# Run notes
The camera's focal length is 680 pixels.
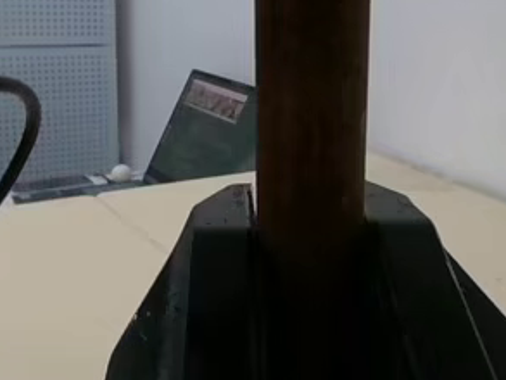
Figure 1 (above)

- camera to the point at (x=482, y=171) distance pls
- 75.1 centimetres
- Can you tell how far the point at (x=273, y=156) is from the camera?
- 7.5 centimetres
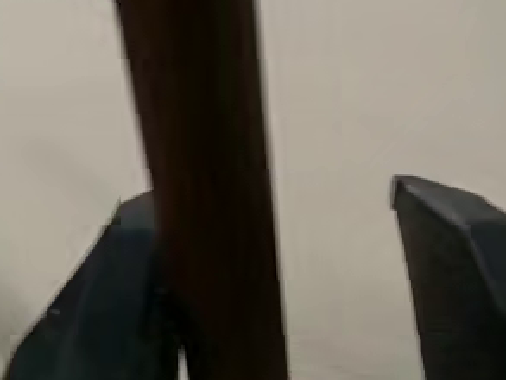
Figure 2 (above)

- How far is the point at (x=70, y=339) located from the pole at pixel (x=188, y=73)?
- 2.8 centimetres
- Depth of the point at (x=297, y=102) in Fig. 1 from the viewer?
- 7.3 centimetres
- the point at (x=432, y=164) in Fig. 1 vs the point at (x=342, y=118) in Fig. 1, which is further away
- the point at (x=432, y=164) in Fig. 1
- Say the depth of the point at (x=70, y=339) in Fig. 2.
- 6.6 centimetres
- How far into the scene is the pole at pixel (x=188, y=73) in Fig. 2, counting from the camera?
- 5.7 centimetres
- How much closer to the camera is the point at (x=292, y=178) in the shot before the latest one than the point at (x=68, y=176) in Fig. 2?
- 24.6 centimetres
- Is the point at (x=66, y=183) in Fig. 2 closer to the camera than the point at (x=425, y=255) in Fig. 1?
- no
